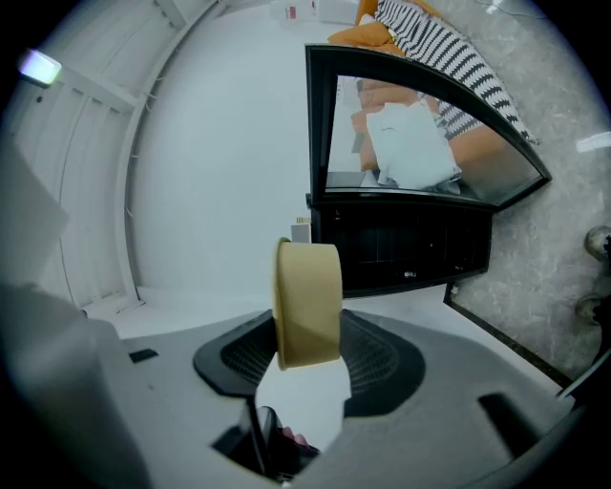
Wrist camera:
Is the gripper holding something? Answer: Yes, it is holding something.
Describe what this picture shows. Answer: A fisheye view of a gripper holding a pale yellow round object in front of a black-framed glass panel and a dark box-like opening, with orange furniture and a patterned fabric beyond.
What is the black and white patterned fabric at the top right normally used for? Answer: Covering furniture or keeping warm
Tell me how far into the scene the point near x=401, y=244 sits, measured from the camera. I need it in m. Answer: 0.677
